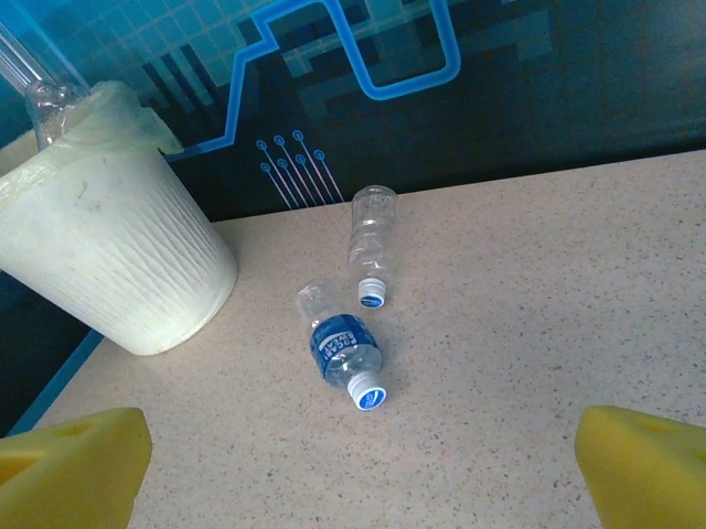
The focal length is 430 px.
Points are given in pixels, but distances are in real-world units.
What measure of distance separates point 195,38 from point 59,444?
25.17 inches

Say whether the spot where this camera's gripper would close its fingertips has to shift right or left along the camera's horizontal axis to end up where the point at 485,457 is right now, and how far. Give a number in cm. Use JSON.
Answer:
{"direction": "right", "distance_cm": 10.4}

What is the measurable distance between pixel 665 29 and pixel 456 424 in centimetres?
42.8

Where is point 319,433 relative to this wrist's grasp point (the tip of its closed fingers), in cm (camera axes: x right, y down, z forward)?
(-3.6, 12.8, 33.1)

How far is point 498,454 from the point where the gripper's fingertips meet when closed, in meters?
0.296

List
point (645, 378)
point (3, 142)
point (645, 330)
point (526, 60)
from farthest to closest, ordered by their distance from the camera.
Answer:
point (3, 142) → point (526, 60) → point (645, 330) → point (645, 378)

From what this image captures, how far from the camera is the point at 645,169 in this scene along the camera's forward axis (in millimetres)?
482

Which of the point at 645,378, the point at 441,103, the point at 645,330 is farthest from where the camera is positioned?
the point at 441,103

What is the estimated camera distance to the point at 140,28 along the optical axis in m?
0.600

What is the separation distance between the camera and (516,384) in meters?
0.376

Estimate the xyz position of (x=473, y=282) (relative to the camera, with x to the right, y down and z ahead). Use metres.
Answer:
(0.131, 0.015, 0.475)

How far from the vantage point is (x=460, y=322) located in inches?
17.58

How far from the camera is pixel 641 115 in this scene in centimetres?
47.9

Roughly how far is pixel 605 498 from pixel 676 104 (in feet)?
1.735

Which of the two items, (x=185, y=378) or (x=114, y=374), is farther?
(x=114, y=374)

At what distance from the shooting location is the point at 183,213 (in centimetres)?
59.6

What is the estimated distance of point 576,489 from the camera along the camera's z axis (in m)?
0.304

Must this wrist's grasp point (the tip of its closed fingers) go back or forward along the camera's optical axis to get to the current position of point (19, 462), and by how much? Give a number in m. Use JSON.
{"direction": "back", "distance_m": 0.023}

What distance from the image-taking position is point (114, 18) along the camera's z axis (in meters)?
0.601

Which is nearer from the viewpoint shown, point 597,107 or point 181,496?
point 181,496

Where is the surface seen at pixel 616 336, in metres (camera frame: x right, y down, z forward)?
(0.224, 0.058, 0.367)

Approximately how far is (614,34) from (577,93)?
0.066 meters

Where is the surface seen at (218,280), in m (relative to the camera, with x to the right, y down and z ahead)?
(-0.202, 0.017, 0.643)

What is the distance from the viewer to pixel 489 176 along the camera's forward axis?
23.66 inches

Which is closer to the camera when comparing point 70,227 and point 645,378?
point 645,378

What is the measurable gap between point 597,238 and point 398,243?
0.766 feet

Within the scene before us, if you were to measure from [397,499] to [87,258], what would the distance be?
1.425ft
